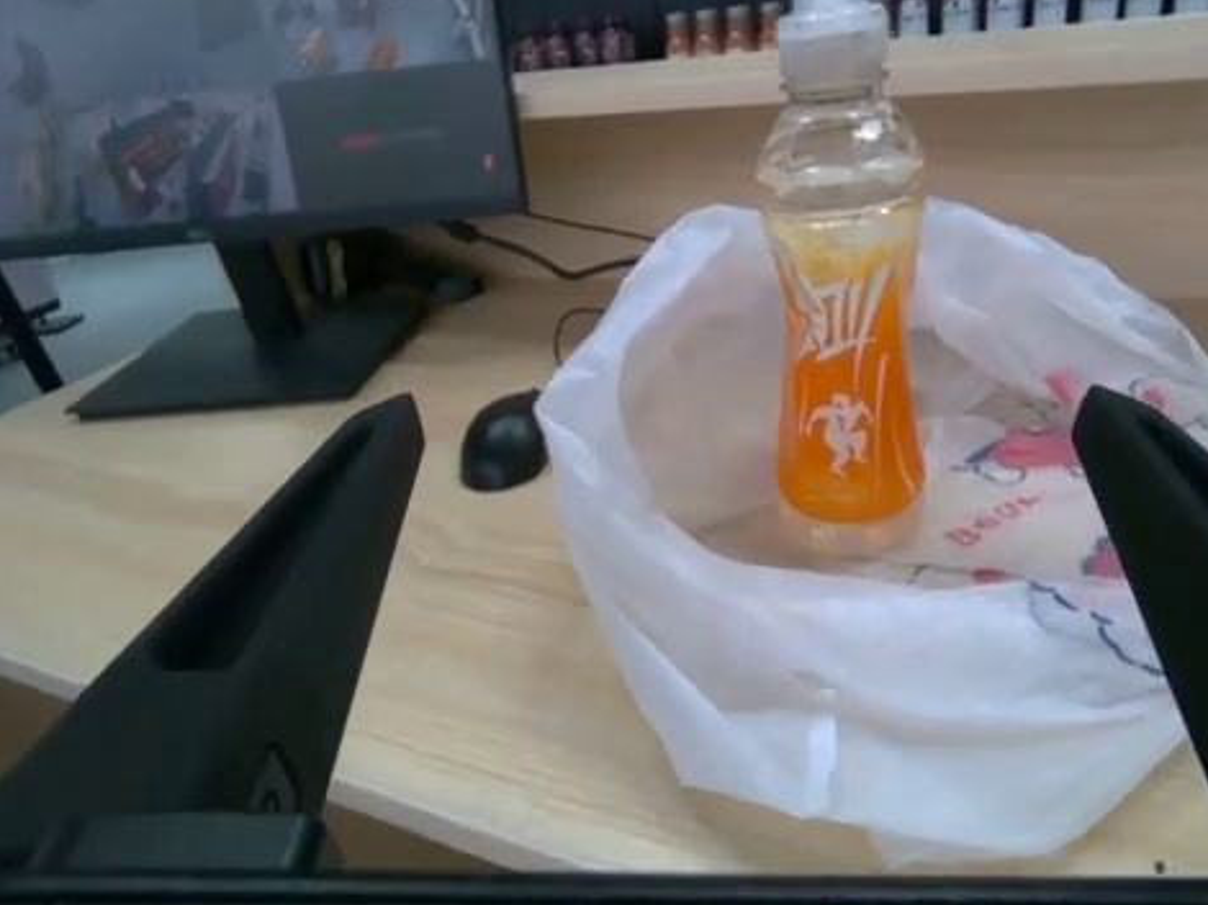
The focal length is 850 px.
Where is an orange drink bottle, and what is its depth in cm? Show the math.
Position in the image: (841, 160)
Endpoints: (780, 273), (914, 271)
Size in the image = √((914 − 780)² + (273 − 271)²) = 134 px
Real size ≈ 5.1 cm
Distance = focal length × real size ÷ size in the image = 850 × 5.1 ÷ 134 = 32.4 cm
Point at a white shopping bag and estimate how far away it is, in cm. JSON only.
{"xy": [916, 695], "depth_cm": 27.2}
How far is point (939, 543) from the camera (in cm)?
38.0
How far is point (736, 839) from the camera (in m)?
0.276
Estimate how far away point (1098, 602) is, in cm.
29.5
